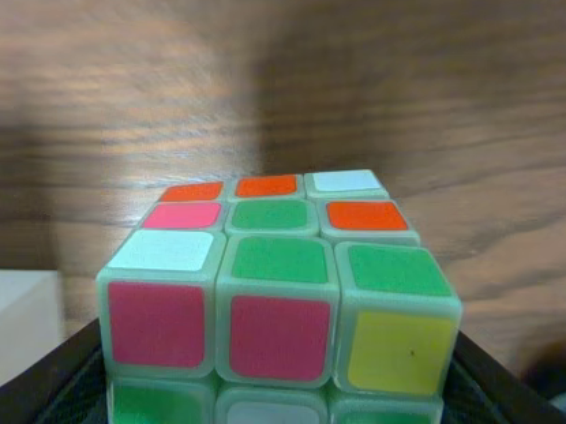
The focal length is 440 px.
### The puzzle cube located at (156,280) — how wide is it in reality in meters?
0.020 meters

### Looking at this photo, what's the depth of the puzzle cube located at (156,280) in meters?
0.072 meters

